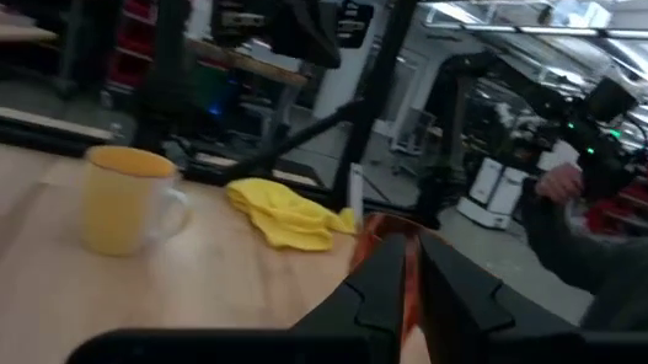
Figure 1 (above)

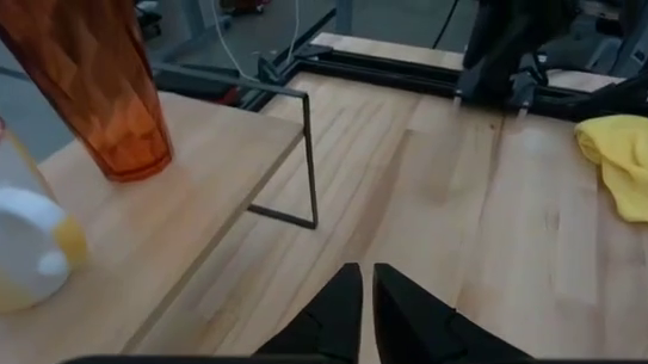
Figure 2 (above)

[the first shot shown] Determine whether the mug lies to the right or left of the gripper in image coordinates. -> Left.
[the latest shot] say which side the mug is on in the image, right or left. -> Left.
